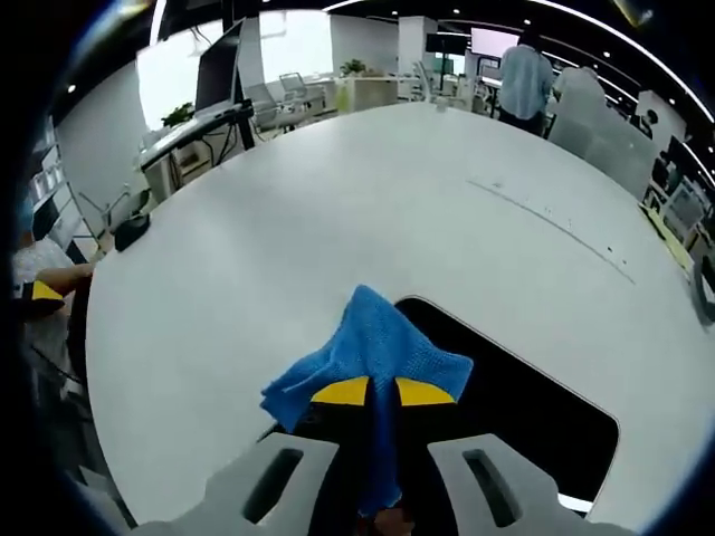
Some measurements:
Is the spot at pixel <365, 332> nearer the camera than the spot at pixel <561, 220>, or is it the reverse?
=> The spot at pixel <365, 332>.
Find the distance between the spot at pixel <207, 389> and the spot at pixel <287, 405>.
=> Roughly 8.1 cm.
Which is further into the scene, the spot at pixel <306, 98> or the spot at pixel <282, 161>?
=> The spot at pixel <306, 98>.
